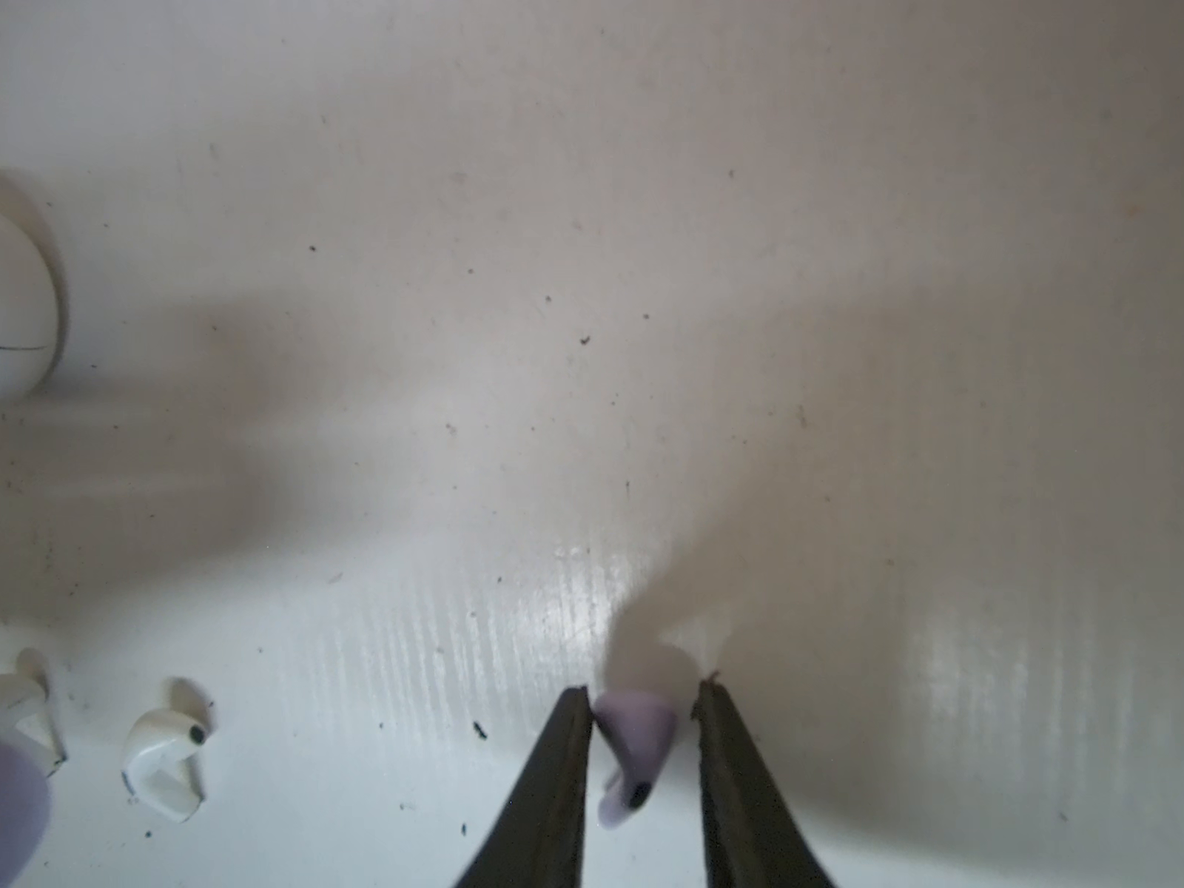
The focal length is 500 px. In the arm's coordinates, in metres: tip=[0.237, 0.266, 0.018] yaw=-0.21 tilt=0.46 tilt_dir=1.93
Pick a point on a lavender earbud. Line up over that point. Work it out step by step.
Lavender earbud: at (636, 719)
Where the gripper would land: (648, 684)
Error right in the image ≈ -0.002 m
Error up in the image ≈ -0.006 m
Image right, in the arm's axes = (cos(yaw), sin(yaw)) = (cos(-0.21), sin(-0.21)) = (0.978, -0.208)
Image up, in the arm's axes = (-sin(yaw), cos(yaw)) = (0.208, 0.978)
Move = error right * image right + error up * image up = -0.002 * (0.978, -0.208) + (-0.006) * (0.208, 0.978) = (-0.003, -0.005) m
Target = tip + move = (0.237, 0.266) + (-0.003, -0.005) = (0.234, 0.261) m
Length of the move = sqrt((-0.003)^2 + (-0.005)^2) = 0.006 m
Lined up to begin with (within 0.02 m)? 0.006 < 0.02, so yes
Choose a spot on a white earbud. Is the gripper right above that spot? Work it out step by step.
White earbud: at (168, 735)
Where the gripper would land: (648, 684)
Error right in the image ≈ -0.125 m
Error up in the image ≈ -0.025 m
Image right, in the arm's axes = (cos(yaw), sin(yaw)) = (cos(-0.21), sin(-0.21)) = (0.978, -0.208)
Image up, in the arm's axes = (-sin(yaw), cos(yaw)) = (0.208, 0.978)
Move = error right * image right + error up * image up = -0.125 * (0.978, -0.208) + (-0.025) * (0.208, 0.978) = (-0.127, 0.002) m
Target = tip + move = (0.237, 0.266) + (-0.127, 0.002) = (0.110, 0.268) m
Length of the move = sqrt((-0.127)^2 + 0.002^2) = 0.127 m
Lined up (within 0.02 m)? 0.127 >= 0.02, so no
